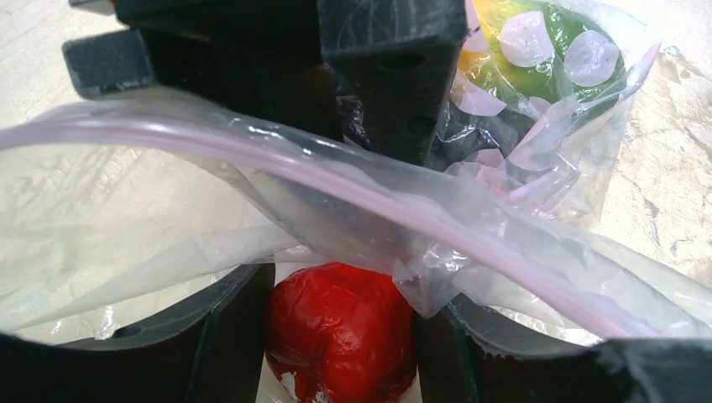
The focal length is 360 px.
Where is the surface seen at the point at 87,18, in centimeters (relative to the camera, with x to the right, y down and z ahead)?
(-21.7, -14.7, 28.4)

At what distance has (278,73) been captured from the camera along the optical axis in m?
0.10

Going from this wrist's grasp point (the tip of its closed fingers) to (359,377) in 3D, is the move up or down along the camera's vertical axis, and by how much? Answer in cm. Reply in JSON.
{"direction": "down", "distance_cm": 2.4}

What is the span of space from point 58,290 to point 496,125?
0.775 ft

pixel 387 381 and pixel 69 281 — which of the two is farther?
pixel 69 281

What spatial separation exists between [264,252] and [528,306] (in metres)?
0.13

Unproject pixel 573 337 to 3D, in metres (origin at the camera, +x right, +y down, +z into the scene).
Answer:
(0.097, 0.061, 0.163)

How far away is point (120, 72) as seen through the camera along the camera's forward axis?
65 mm

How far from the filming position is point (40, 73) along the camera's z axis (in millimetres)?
258

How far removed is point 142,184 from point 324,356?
16.9cm

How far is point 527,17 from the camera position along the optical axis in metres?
0.18

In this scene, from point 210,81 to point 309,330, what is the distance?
72 millimetres

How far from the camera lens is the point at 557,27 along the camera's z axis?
18.5 cm

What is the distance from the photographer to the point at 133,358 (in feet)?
0.18

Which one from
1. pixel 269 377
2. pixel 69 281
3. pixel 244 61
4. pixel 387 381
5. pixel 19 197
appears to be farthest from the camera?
pixel 19 197

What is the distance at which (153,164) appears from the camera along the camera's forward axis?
21.7 cm

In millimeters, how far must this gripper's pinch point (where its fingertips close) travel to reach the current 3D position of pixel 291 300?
38

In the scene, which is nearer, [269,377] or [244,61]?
[244,61]

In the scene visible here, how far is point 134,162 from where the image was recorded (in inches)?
8.59

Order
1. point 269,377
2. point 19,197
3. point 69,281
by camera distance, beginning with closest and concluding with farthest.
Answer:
1. point 269,377
2. point 69,281
3. point 19,197

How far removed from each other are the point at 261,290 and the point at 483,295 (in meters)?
0.10

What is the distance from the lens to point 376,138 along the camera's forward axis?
0.10 metres

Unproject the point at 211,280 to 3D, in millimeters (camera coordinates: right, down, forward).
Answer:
(-75, 39, 182)

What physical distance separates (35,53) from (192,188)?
0.621ft

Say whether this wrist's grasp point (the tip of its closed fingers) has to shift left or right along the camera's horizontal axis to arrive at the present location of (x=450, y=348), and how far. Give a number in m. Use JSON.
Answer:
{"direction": "right", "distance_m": 0.028}

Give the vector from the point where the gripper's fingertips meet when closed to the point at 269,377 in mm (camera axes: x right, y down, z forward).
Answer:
(-31, 49, 3)

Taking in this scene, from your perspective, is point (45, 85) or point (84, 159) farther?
point (45, 85)
